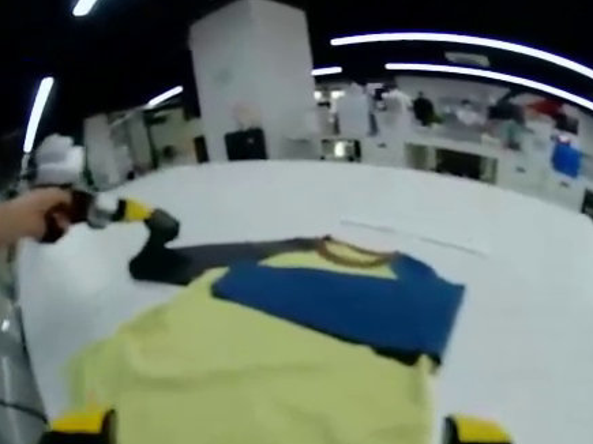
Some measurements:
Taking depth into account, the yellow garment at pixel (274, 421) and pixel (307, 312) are 0.14 meters apart.
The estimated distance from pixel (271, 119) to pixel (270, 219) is 2.48 meters.
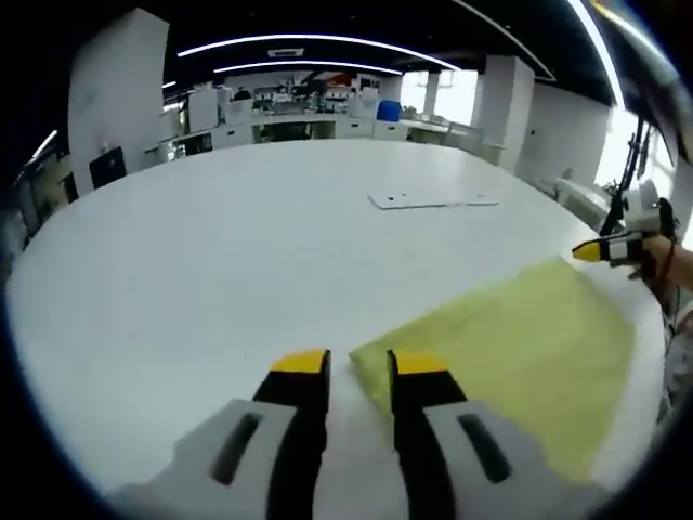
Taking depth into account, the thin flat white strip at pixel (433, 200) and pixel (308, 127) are 2.99 meters apart.
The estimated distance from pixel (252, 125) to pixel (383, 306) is 2.14 meters.
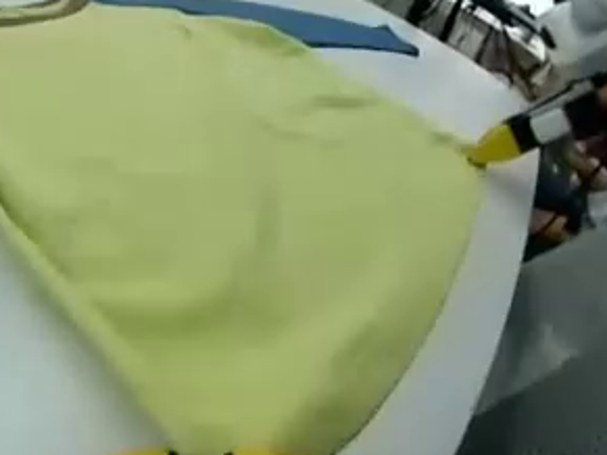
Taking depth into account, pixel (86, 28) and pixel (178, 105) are 0.14 meters apart.
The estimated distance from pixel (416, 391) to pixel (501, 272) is 0.13 meters.
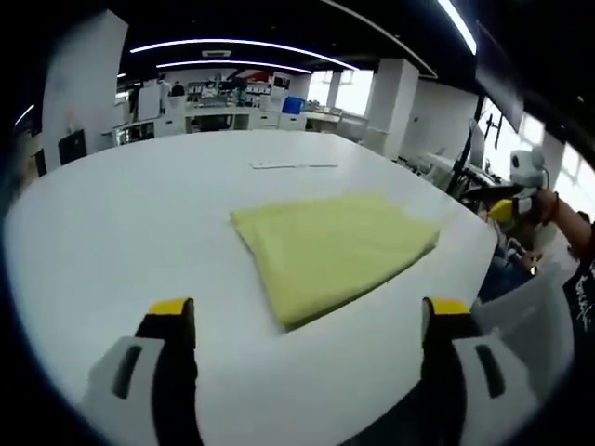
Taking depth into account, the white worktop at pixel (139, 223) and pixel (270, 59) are 7.48 meters apart.
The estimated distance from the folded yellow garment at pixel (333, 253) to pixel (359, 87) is 6.35 meters.
